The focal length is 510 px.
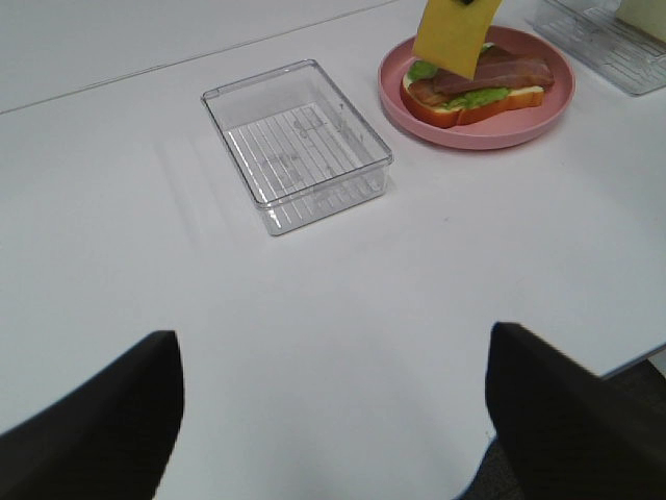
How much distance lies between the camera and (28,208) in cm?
52.0

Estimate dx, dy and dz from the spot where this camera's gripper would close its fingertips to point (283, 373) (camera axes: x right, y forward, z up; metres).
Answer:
(-0.036, 0.264, -0.077)

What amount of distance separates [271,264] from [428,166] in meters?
0.192

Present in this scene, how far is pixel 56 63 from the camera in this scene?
70.2cm

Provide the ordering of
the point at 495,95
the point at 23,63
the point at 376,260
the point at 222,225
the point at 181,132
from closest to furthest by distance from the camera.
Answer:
1. the point at 376,260
2. the point at 222,225
3. the point at 495,95
4. the point at 181,132
5. the point at 23,63

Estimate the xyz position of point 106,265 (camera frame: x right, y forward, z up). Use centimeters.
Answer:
(-20.2, 46.5, -3.4)

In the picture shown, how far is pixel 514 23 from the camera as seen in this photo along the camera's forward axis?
27.16 inches

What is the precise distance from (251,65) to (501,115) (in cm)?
32.0

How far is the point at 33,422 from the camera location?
0.080 metres

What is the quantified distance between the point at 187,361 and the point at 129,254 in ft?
0.432

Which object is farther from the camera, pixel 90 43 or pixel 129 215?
pixel 90 43

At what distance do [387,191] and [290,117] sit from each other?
162 mm

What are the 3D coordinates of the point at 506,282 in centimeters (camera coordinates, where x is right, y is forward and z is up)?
(14.4, 42.4, -4.6)

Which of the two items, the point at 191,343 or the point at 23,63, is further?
the point at 23,63

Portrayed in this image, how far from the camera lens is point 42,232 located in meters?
0.497

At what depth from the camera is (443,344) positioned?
0.391m

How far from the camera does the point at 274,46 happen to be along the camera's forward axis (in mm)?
695

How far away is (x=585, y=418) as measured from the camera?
8.0 centimetres

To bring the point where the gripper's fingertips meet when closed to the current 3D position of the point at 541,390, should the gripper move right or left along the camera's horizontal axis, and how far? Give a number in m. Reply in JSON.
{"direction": "right", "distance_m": 0.038}

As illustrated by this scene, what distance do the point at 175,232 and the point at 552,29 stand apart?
517 mm

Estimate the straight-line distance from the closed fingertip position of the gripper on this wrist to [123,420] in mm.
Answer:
48

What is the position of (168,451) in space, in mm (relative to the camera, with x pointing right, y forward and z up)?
(-35, 111, -48)

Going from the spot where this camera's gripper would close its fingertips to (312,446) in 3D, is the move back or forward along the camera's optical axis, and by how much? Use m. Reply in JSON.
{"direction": "forward", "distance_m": 0.228}

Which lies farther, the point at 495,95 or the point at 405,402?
the point at 495,95

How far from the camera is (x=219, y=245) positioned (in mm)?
472

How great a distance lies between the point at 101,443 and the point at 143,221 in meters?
0.444

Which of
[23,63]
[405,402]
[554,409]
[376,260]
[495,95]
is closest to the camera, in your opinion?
[554,409]
